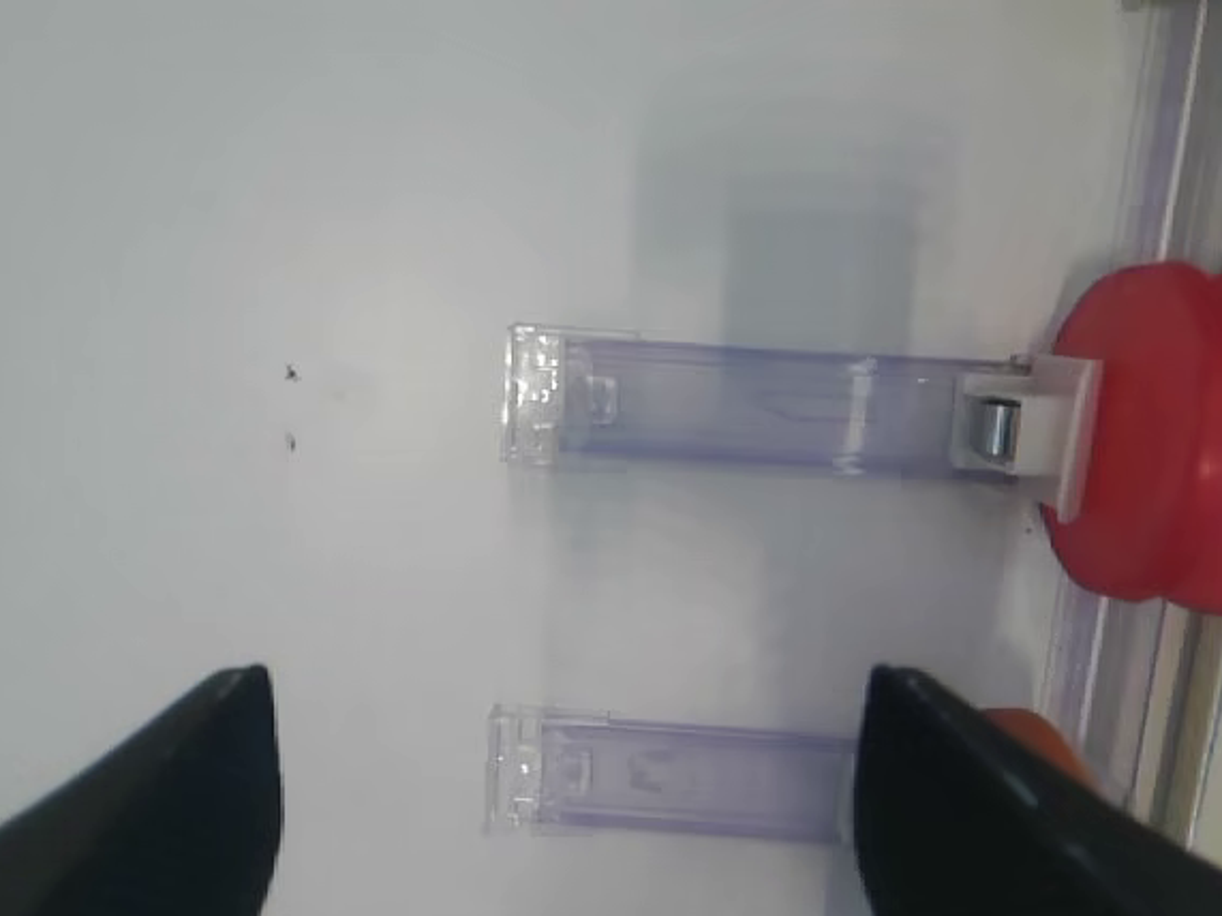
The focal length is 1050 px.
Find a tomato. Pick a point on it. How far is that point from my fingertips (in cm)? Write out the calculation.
Where the fingertips would meet: pixel (569, 707), depth ≈ 12.1 cm
Tomato: pixel (1158, 474), depth ≈ 22.8 cm
Forward = object depth − fingertip depth = 22.8 − 12.1 = 10.7 cm
Right of the fingertips ≈ 12.8 cm
Down from the fingertips ≈ -2.6 cm
Straight-line distance = √(forward² + right² + down²) = √(10.7² + 12.8² + (-2.6)²) = 16.9 cm
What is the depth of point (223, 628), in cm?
31.7
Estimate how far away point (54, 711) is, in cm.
32.4
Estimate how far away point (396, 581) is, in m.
0.313
